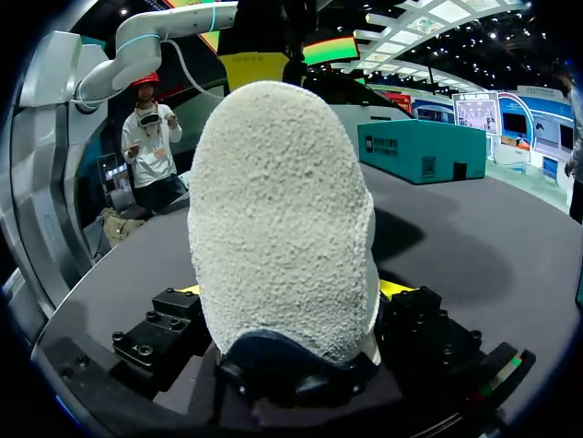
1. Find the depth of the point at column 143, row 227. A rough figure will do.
around 35 cm
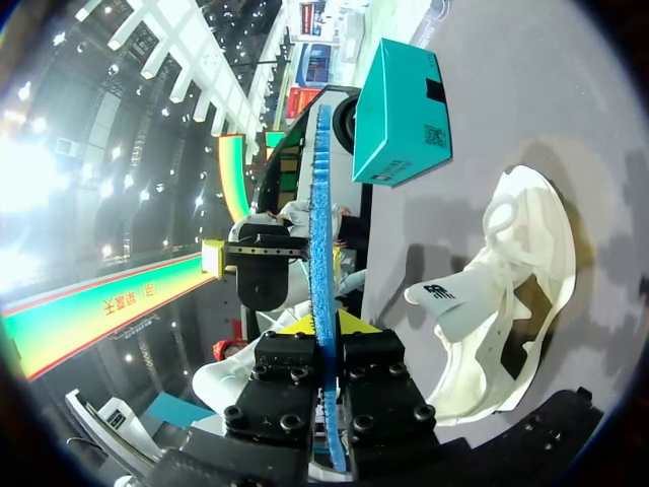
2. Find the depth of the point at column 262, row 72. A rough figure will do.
around 590 cm
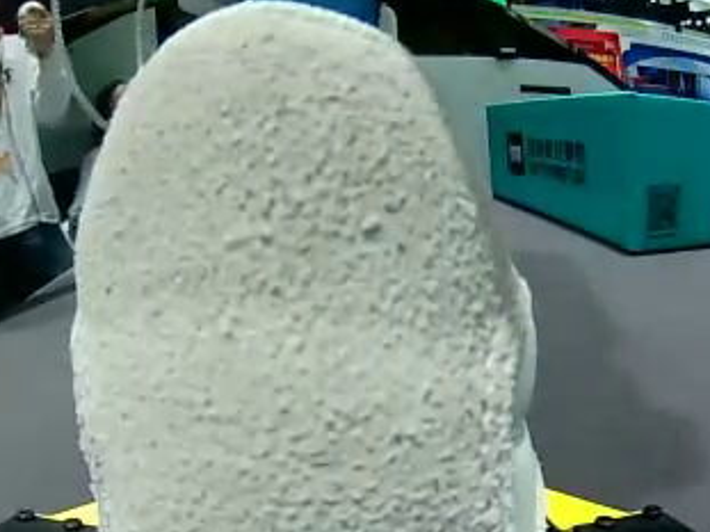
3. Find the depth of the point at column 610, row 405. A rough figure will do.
around 18 cm
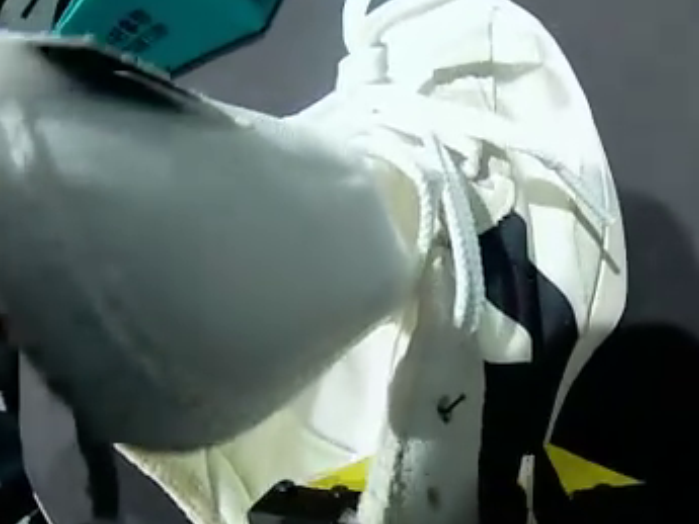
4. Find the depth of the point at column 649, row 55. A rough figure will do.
around 14 cm
